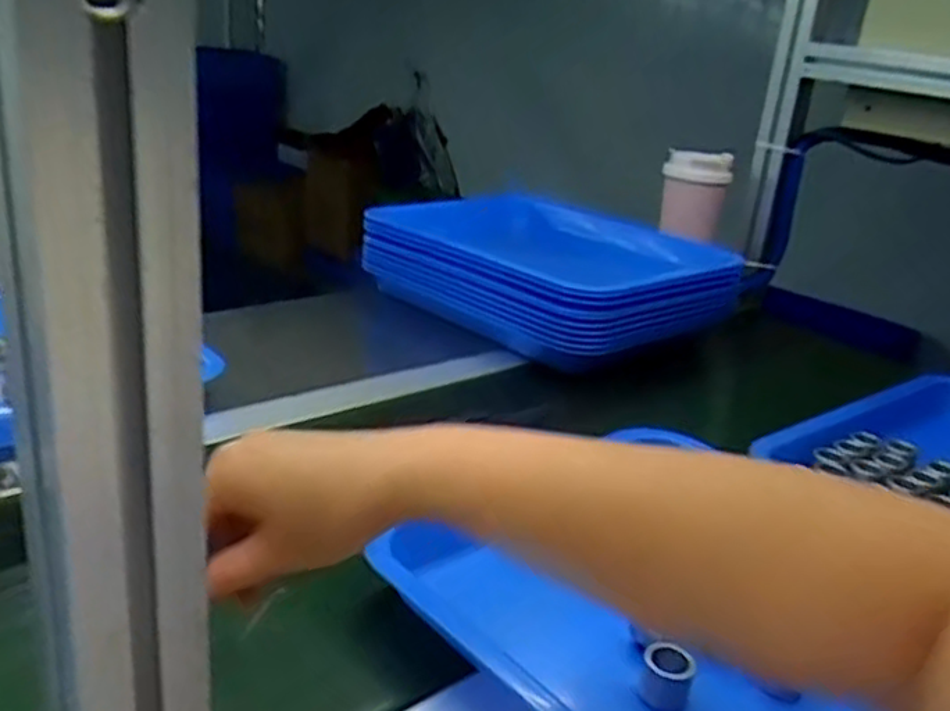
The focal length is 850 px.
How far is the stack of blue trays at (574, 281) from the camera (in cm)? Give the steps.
Edge pixels: (362, 218), (727, 315)
True size ~ 47.3 cm
Apparent size = sqrt((727 - 362)**2 + (315 - 218)**2) = 378 px
Distance = focal length * true size / apparent size = 850 * 47.3 / 378 = 106.4 cm
